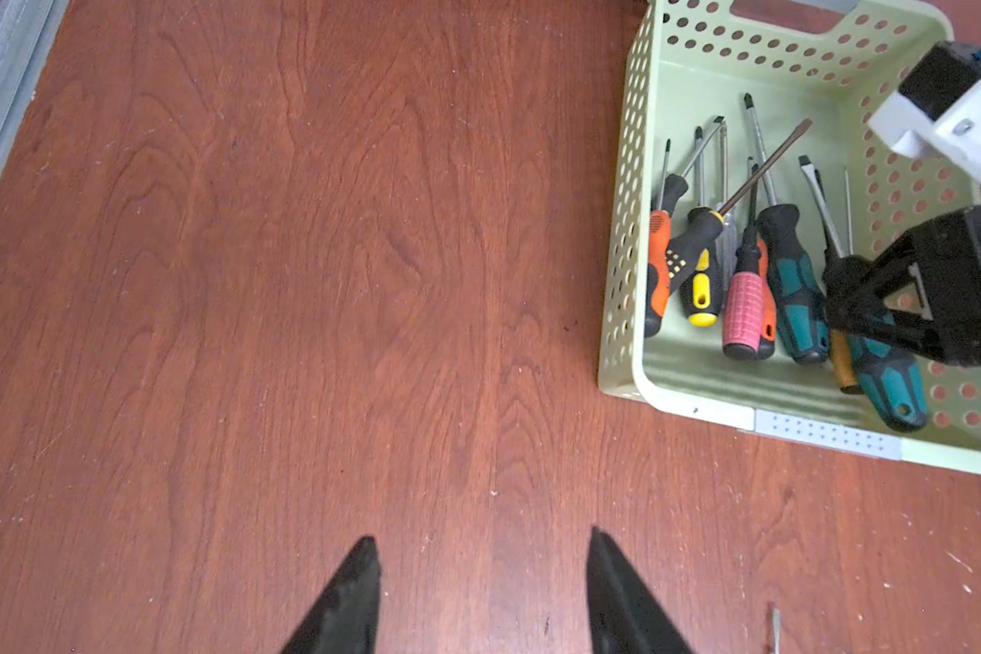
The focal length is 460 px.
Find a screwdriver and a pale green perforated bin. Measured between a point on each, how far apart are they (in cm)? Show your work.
Screwdriver: pixel (797, 295), depth ≈ 31.8 cm
Pale green perforated bin: pixel (705, 57), depth ≈ 39.3 cm
Difference in the image plane ≈ 19.0 cm
Depth difference = 39.3 - 31.8 = 7.5 cm
Total distance = sqrt(difference in the image plane^2 + depth difference^2) = sqrt(19.0^2 + 7.5^2) = 20.4 cm
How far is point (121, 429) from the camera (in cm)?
28.1
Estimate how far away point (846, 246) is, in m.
0.36
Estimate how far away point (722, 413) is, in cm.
23.6
